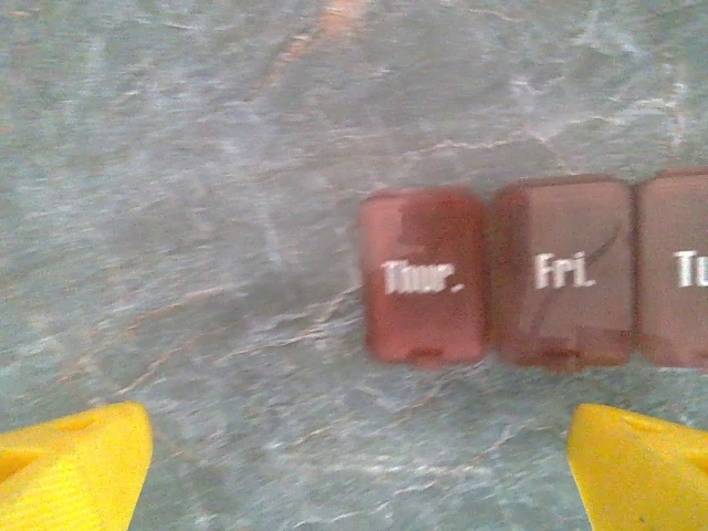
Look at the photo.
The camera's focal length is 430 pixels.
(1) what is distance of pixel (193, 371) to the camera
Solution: 13.8 centimeters
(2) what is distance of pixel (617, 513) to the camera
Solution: 7.8 centimeters
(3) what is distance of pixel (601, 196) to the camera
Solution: 8.8 centimeters
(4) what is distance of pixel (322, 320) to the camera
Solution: 12.6 centimeters
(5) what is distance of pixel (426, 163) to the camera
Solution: 11.5 centimeters
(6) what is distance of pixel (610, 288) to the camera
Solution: 8.9 centimeters
